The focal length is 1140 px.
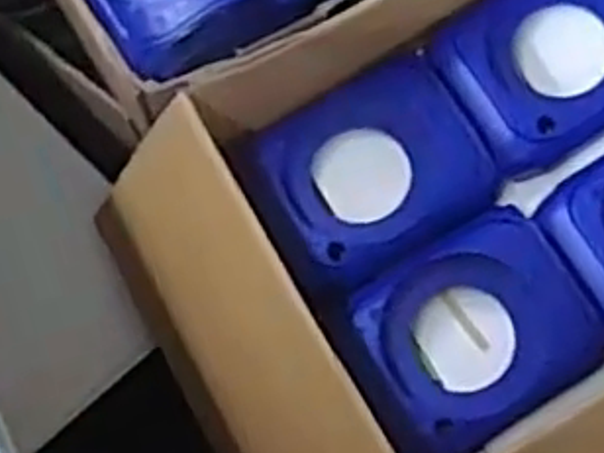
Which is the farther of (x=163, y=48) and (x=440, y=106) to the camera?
(x=440, y=106)

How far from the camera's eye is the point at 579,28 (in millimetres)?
1048

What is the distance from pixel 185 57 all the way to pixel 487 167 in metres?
0.290

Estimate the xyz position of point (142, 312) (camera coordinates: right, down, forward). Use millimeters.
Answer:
(-144, 78, 1048)

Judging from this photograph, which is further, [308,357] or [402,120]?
[402,120]

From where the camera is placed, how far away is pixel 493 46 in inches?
41.33

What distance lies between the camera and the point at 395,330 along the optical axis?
1.009m

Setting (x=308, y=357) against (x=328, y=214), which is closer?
(x=308, y=357)

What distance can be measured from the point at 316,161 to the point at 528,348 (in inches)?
10.37

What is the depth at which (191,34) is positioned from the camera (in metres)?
0.942

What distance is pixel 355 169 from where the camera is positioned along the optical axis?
1061mm

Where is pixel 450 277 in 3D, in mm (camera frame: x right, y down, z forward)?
(132, 46, 1017)

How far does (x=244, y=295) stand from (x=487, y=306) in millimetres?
225

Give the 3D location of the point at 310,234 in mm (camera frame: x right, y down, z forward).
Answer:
(8, 7, 1019)

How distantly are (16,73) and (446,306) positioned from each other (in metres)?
0.474

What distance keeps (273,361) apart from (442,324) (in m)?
0.182

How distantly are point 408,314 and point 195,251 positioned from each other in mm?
199

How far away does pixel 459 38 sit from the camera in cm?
105.0

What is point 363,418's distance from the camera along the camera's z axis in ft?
2.833

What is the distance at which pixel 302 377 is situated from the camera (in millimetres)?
903

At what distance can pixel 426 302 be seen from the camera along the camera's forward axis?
102.5 cm
